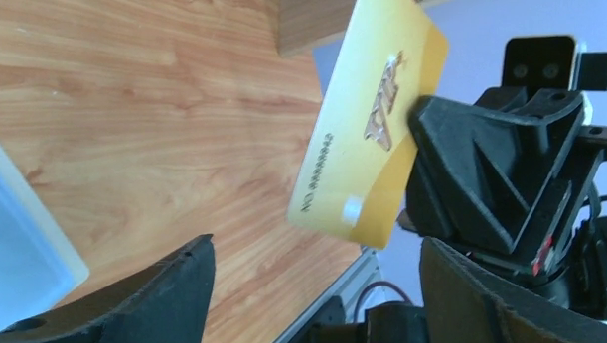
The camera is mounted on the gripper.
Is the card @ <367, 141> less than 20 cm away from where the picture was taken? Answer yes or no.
Yes.
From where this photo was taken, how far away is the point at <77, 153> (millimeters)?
291 mm.
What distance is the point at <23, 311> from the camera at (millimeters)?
232 mm.
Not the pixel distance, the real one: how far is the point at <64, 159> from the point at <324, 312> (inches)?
14.4 in.
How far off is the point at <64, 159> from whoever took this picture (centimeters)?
28.1 cm.
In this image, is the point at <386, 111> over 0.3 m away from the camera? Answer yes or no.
No.
